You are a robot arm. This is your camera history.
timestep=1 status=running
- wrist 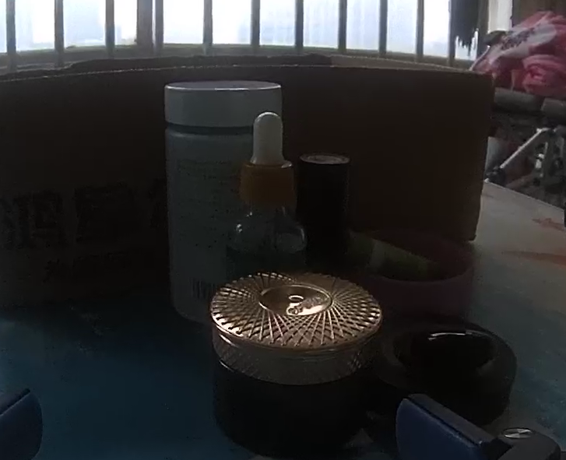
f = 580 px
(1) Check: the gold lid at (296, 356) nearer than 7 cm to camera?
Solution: No.
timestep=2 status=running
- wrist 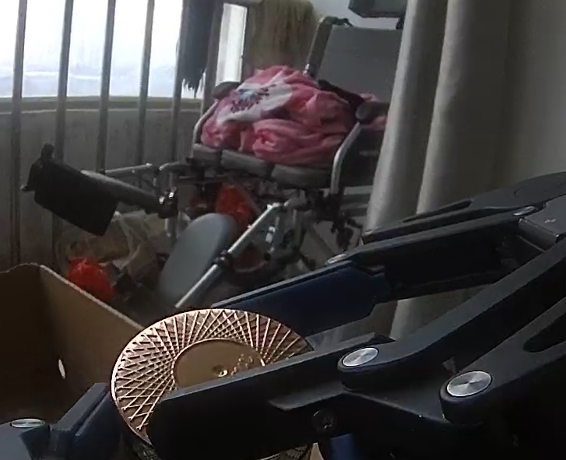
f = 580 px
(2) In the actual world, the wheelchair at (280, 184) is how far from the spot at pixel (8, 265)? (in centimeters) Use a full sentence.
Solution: The estimated distance from the spot at pixel (8, 265) to the wheelchair at (280, 184) is 90.5 cm.
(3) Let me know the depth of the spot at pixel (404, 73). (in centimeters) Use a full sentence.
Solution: From where the picture was taken, the spot at pixel (404, 73) is about 107.9 cm away.
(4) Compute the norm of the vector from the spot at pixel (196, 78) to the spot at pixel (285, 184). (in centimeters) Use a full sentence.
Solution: Taking depth into account, the spot at pixel (196, 78) and the spot at pixel (285, 184) are 74.1 cm apart.
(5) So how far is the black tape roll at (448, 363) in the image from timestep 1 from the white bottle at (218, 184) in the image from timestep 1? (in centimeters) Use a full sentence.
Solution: The distance from the black tape roll at (448, 363) in the image from timestep 1 to the white bottle at (218, 184) in the image from timestep 1 is 11.6 cm.
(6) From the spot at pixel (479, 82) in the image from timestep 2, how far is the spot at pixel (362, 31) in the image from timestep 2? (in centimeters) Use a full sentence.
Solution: In the real scene, the spot at pixel (479, 82) in the image from timestep 2 and the spot at pixel (362, 31) in the image from timestep 2 are separated by 70.6 cm, point to point.
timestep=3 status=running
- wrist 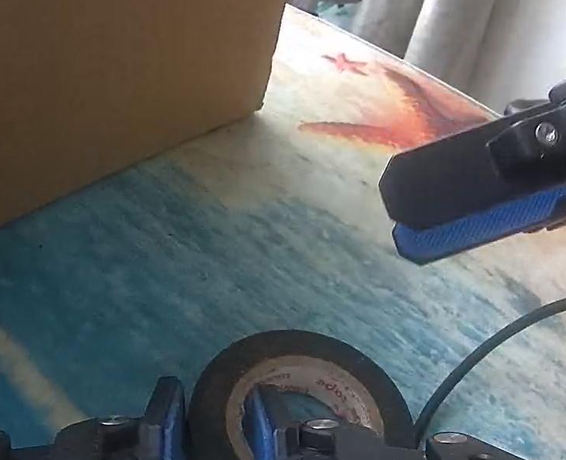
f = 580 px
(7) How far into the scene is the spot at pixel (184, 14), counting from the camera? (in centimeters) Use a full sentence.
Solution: The camera is separated from the spot at pixel (184, 14) by 19.9 cm.
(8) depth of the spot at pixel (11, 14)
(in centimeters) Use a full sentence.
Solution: Seen from the camera, the spot at pixel (11, 14) lies at a depth of 14.2 cm.
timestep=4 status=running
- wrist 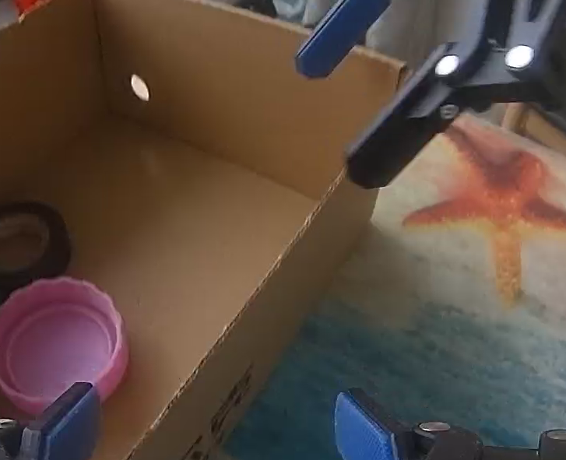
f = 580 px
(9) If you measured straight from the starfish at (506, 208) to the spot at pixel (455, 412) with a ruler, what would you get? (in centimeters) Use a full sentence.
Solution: Going straight from the starfish at (506, 208) to the spot at pixel (455, 412) covers 15.3 cm.
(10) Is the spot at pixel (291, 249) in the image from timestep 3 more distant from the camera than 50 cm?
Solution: No.
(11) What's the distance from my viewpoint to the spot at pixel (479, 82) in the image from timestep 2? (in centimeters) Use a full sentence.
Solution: The spot at pixel (479, 82) in the image from timestep 2 is at a depth of 98.3 cm.
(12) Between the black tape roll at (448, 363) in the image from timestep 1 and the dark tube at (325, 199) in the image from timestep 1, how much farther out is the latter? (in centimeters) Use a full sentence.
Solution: The front-to-back separation from the black tape roll at (448, 363) in the image from timestep 1 back to the dark tube at (325, 199) in the image from timestep 1 is 6.3 cm.
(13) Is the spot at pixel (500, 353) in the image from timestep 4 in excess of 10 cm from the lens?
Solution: Yes.
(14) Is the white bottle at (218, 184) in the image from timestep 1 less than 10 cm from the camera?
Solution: No.
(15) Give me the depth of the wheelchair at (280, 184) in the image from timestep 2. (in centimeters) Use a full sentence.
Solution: The estimated depth of the wheelchair at (280, 184) in the image from timestep 2 from the camera is 127.6 cm.
